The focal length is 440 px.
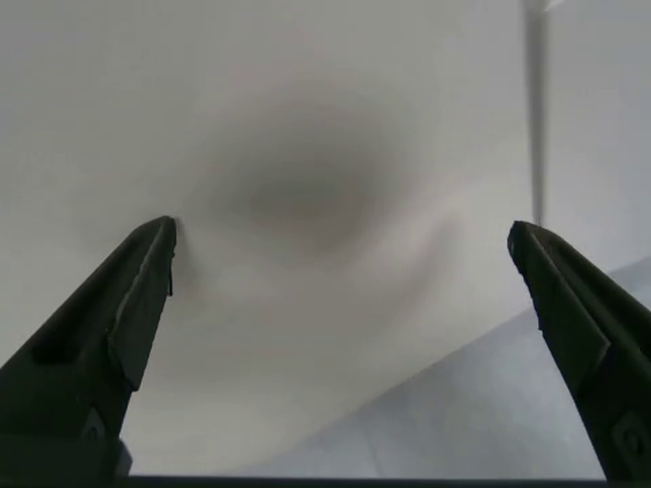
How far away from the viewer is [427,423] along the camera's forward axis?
2.066ft

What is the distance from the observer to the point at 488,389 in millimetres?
608

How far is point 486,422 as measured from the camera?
1.964 feet

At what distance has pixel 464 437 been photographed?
605mm

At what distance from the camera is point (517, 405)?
586 mm

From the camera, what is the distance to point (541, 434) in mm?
564

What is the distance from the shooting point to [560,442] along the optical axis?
0.55 meters

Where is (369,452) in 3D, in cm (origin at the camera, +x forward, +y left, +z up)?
(65.3, -6.4, -30.7)

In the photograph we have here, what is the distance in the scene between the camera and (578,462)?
53.9 cm

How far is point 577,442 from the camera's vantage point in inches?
21.57
